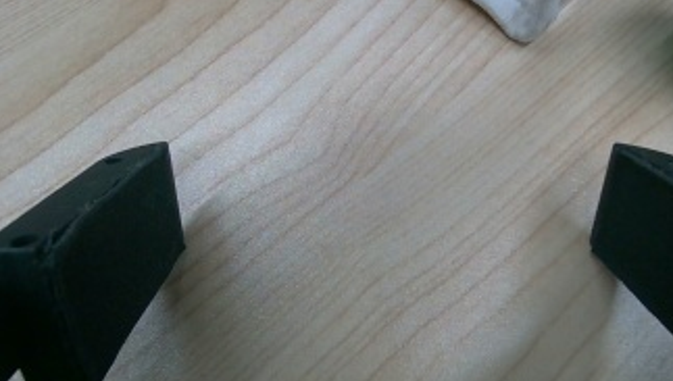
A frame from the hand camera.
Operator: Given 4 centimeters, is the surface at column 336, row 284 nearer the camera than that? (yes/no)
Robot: no
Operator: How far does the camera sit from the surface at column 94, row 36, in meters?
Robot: 0.117 meters
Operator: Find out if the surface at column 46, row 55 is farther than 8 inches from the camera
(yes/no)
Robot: no
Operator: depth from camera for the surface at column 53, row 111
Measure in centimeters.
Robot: 10.9 centimeters
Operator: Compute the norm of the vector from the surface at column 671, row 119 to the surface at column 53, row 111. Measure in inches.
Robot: 5.9 inches
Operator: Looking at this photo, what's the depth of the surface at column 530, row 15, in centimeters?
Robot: 11.1 centimeters
